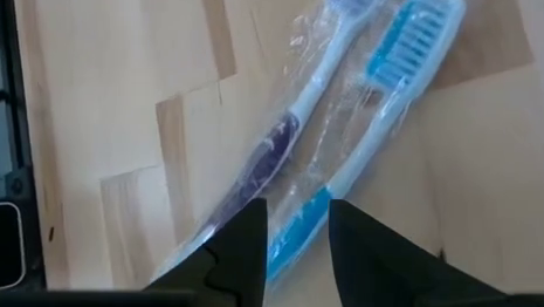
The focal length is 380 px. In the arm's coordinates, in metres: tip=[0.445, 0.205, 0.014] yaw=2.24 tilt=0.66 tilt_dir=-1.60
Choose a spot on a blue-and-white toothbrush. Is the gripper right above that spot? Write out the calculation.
Blue-and-white toothbrush: pixel (408, 55)
Where the gripper would land: (320, 208)
Offset right in the image ≈ 0.028 m
Offset up in the image ≈ 0.044 m
Image right, in the arm's axes = (cos(yaw), sin(yaw)) = (cos(2.24), sin(2.24)) = (-0.620, 0.784)
Image up, in the arm's axes = (-sin(yaw), cos(yaw)) = (-0.784, -0.620)
Move = offset right · image right + offset up · image up = 0.028 · (-0.620, 0.784) + 0.044 · (-0.784, -0.620) = (-0.052, -0.005) m
Target = tip + move = (0.445, 0.205) + (-0.052, -0.005) = (0.393, 0.200) m
Distance to move = √((-0.052)² + (-0.005)²) = 0.052 m
Lined up (within 0.02 m)? 0.052 ≥ 0.02, so no
